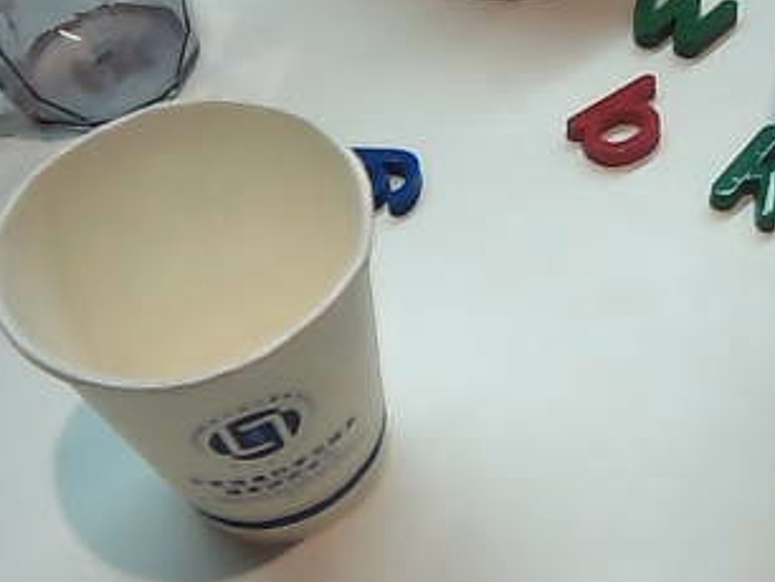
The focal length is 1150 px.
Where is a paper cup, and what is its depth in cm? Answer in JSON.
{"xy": [178, 261], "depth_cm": 26.2}
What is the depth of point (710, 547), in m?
0.262
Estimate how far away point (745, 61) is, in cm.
35.1
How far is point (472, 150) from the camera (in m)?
0.343
